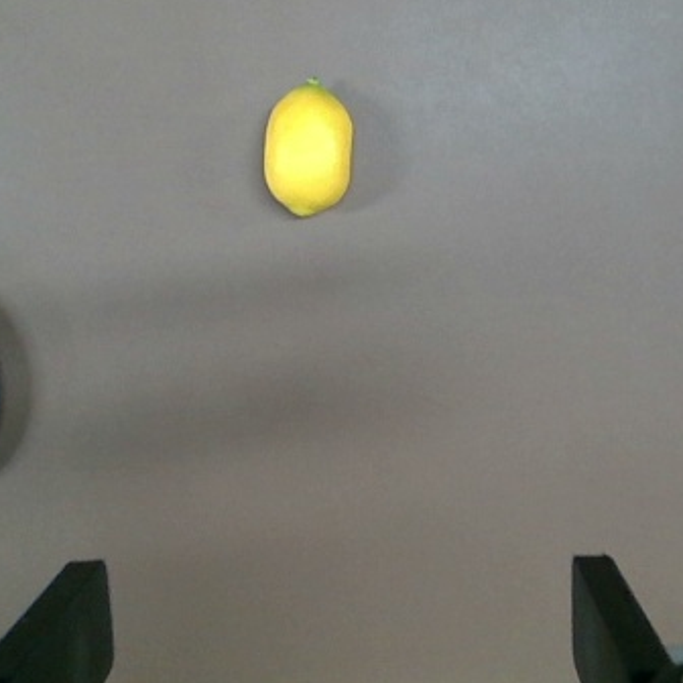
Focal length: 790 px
Input: I'm teleoperating. How do I nudge the gripper in its own frame to get to the lemon at (312, 127)?
(1) right by 4.0 centimeters, then up by 11.9 centimeters, then forward by 36.3 centimeters
(2) left by 4.0 centimeters, then down by 11.9 centimeters, then forward by 36.3 centimeters
(3) left by 4.0 centimeters, then up by 11.9 centimeters, then forward by 36.3 centimeters
(4) right by 4.0 centimeters, then down by 11.9 centimeters, then forward by 36.3 centimeters
Output: 3
